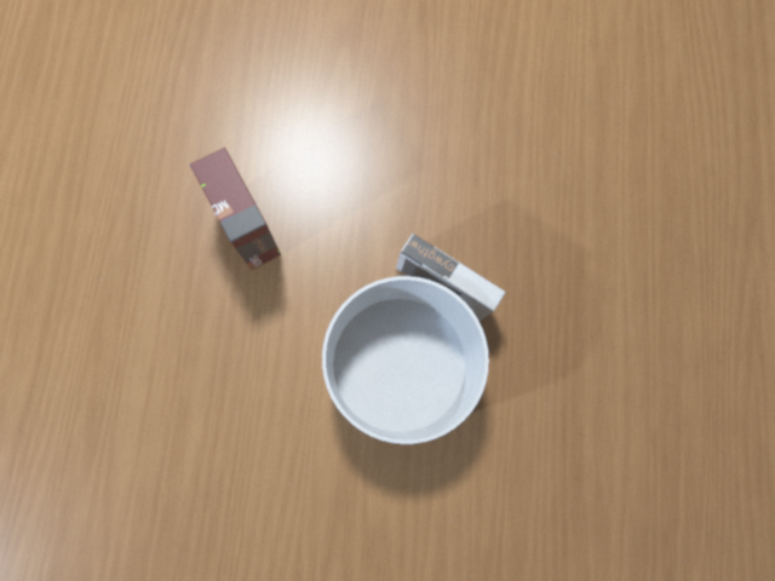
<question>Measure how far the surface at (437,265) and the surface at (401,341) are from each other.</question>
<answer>~8 centimetres</answer>
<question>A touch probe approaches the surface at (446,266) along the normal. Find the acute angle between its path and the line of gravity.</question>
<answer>~0°</answer>
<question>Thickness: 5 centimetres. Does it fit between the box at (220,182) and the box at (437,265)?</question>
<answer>yes</answer>
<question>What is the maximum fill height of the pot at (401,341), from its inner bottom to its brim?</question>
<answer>~6 centimetres</answer>
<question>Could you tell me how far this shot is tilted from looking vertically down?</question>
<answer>~11°</answer>
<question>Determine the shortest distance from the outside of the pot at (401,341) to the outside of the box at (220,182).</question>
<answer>~8 centimetres</answer>
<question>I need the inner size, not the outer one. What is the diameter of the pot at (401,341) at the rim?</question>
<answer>~12 centimetres</answer>
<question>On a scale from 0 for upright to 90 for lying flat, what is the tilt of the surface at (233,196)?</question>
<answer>~90°</answer>
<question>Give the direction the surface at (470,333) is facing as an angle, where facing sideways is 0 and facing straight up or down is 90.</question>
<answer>~3°</answer>
